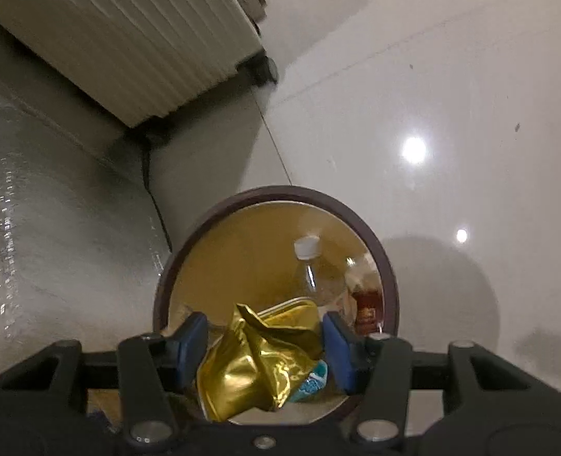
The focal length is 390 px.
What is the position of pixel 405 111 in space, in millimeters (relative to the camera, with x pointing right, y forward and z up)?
(226, 649, 209)

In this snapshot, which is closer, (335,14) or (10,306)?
(10,306)

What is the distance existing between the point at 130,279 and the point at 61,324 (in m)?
0.177

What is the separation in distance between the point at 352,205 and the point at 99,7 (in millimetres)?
546

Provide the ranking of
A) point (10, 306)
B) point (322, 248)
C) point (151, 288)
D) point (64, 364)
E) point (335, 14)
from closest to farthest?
point (64, 364) < point (10, 306) < point (322, 248) < point (151, 288) < point (335, 14)

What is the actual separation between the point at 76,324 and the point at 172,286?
0.140 m

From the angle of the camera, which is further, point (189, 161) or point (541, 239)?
point (189, 161)

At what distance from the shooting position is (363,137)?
665 millimetres

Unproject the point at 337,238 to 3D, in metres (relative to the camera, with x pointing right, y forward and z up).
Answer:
(0.061, 0.415, -0.012)

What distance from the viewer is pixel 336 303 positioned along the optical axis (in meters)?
0.461

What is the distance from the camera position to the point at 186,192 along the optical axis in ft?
2.539

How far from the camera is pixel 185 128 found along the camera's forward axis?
32.98 inches

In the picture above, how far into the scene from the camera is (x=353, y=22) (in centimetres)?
76.6

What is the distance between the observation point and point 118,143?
74.3 cm

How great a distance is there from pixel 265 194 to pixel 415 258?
29.6cm

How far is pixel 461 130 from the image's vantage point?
597 millimetres

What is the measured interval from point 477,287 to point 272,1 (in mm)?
840

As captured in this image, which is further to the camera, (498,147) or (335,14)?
(335,14)

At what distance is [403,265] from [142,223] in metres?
0.461

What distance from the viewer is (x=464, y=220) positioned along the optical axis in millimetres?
552

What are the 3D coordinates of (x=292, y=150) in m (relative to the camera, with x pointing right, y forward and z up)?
(0.023, 0.711, 0.144)

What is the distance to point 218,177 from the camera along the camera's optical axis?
0.755 metres

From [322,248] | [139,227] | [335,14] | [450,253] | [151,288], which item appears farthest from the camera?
[335,14]
